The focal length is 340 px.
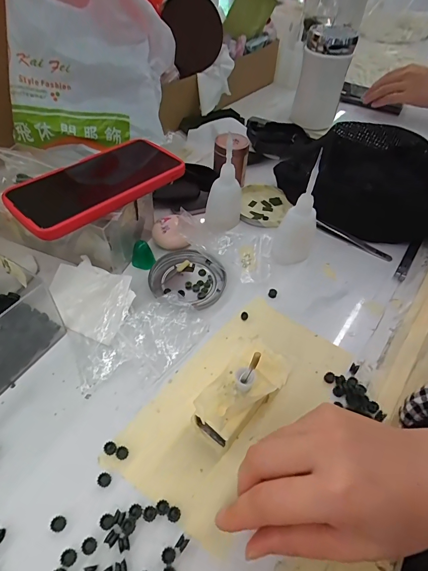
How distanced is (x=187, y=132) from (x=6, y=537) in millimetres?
547

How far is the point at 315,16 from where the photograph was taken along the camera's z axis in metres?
0.69

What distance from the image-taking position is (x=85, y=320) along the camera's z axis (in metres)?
0.31

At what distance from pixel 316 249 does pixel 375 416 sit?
0.636 feet

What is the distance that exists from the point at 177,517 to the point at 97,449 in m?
0.07

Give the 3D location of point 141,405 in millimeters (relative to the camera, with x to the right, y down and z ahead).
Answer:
(-58, 97, 272)

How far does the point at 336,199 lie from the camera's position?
0.39 meters

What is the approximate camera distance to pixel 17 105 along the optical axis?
40.9cm

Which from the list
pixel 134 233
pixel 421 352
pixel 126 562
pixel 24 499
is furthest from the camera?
pixel 134 233

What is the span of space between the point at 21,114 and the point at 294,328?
408 millimetres

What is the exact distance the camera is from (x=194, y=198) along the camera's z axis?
44.2cm

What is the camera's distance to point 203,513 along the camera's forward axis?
228mm

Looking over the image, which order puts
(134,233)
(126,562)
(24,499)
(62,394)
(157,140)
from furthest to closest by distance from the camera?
(157,140)
(134,233)
(62,394)
(24,499)
(126,562)

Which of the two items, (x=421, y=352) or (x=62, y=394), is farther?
(x=421, y=352)

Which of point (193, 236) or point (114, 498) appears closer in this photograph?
point (114, 498)

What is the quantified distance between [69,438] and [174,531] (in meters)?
0.10

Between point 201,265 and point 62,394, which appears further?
point 201,265

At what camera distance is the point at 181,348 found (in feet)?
1.00

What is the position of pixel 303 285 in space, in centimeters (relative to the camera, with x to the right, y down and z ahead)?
(9.7, 0.0, 36.3)

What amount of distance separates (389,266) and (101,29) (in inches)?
17.58

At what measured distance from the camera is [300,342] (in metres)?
0.32

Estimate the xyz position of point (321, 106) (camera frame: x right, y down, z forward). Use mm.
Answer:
(210, -349, 657)

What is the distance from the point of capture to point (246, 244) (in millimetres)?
397
